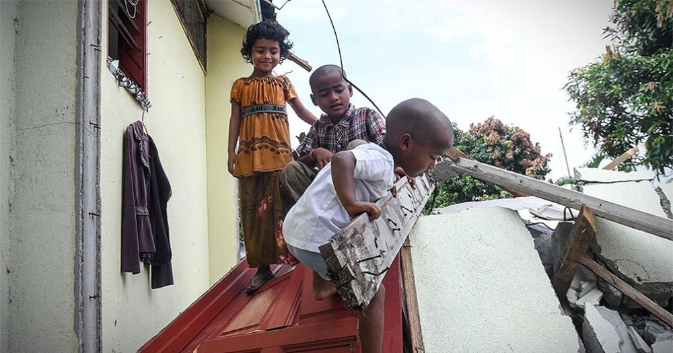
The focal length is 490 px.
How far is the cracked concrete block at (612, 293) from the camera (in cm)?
370.7
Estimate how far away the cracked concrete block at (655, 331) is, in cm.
349.6
